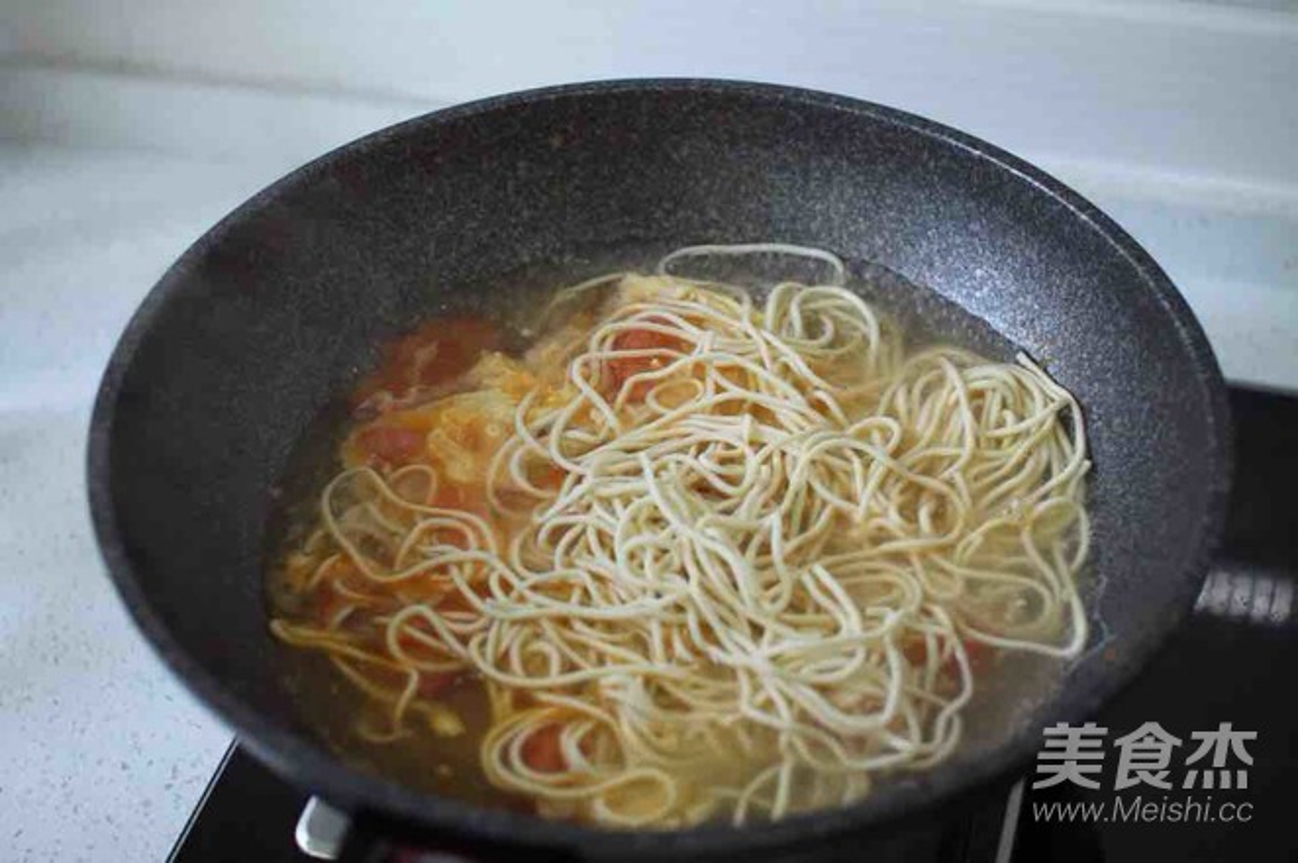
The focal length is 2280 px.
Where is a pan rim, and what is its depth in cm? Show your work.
Pixel: (677, 840)
Opposite edges: (120, 589), (1226, 456)
Apparent size = √((1226 − 120)² + (589 − 456)²) = 1114 px
Actual size ≈ 26.0 cm
Depth = focal length × actual size ÷ apparent size = 2280 × 26.0 ÷ 1114 = 53.2 cm
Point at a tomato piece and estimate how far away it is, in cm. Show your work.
Pixel: (430, 355)
Opposite edges: (353, 395), (495, 326)
Apparent size = √((495 − 353)² + (395 − 326)²) = 158 px
Actual size ≈ 4.9 cm
Depth = focal length × actual size ÷ apparent size = 2280 × 4.9 ÷ 158 = 70.7 cm
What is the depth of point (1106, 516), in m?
0.653
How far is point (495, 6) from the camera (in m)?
0.858
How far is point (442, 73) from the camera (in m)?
0.885
